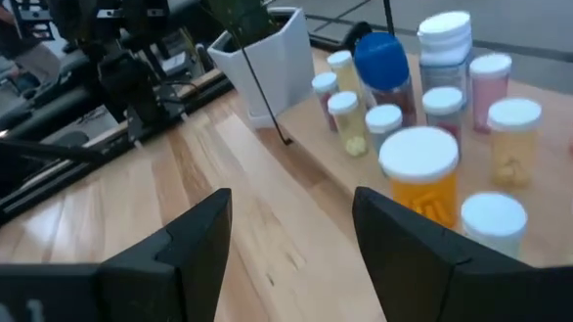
(1) The orange bottle @ (420, 181) sits on which side of the fingers, left or right? Tell me briefly.
Solution: Right, I think.
(2) right shift needed to reach the blue bottle @ (380, 60)?
Solution: yes
(3) Up or down relative to the camera picture to get the arm pointing at the blue bottle @ (380, 60)? Tell me briefly.
Solution: Up, as the camera sees it.
(4) In the wrist image, what vertical offset does the pot @ (275, 58) have from the end effector's pointing axis? Tell me briefly.
Solution: Should be 1.8cm up.
(5) The bottles @ (443, 101) is on the left or the right of the end effector? Tell me briefly.
Solution: Right, I think.
